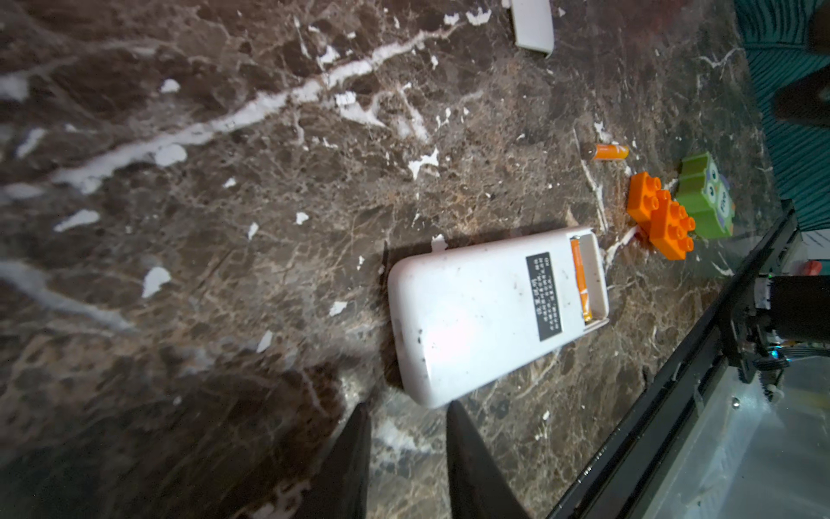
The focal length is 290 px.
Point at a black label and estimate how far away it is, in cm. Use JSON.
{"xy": [543, 287], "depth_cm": 13.8}
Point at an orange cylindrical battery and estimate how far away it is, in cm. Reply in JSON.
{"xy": [598, 152], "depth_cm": 20.3}
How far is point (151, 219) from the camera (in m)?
0.086
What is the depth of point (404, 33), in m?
0.136
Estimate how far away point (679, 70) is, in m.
0.298
